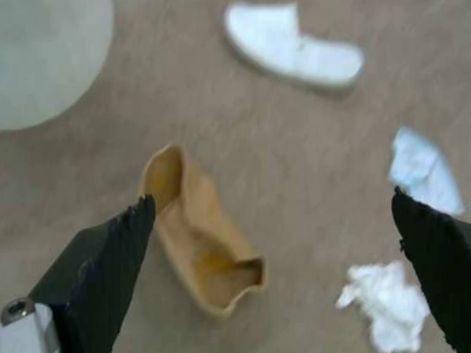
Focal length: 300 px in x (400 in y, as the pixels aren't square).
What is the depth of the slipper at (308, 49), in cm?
50.8
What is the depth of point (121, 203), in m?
0.400
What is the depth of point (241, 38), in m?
0.525
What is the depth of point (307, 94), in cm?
53.1
